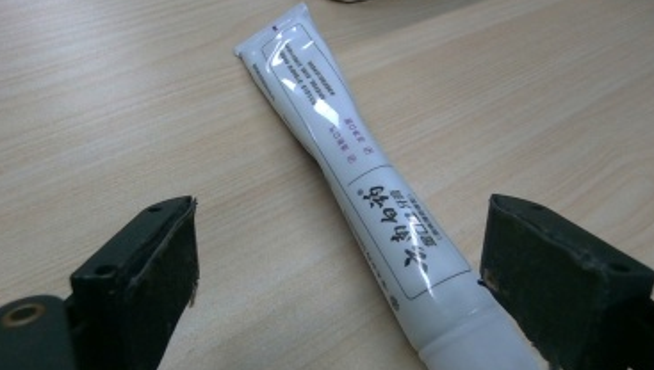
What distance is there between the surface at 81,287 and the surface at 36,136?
Straight line: 143 millimetres.

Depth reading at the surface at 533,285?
79 millimetres, roughly.

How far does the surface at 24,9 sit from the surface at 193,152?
It comes to 158 millimetres.

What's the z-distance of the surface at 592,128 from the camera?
Around 211 millimetres.

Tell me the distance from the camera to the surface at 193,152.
I'd say 169 millimetres.

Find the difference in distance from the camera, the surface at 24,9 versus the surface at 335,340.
Approximately 91 millimetres.

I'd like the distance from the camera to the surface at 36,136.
Somewhere near 164 millimetres.

